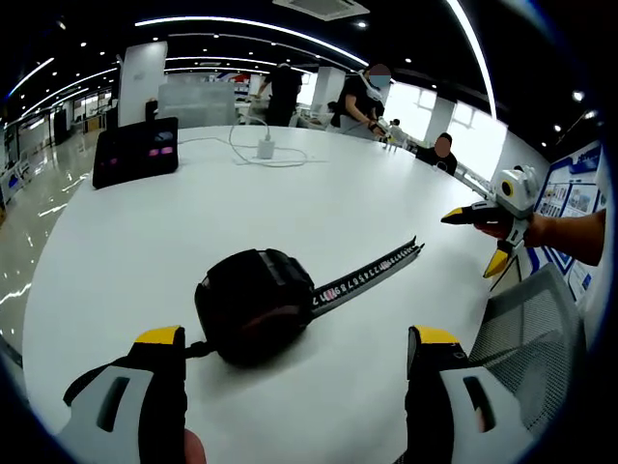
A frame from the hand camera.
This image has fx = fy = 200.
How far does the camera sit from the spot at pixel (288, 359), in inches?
6.1

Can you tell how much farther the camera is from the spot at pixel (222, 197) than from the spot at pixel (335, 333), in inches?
6.1

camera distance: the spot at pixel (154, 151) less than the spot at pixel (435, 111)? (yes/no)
yes

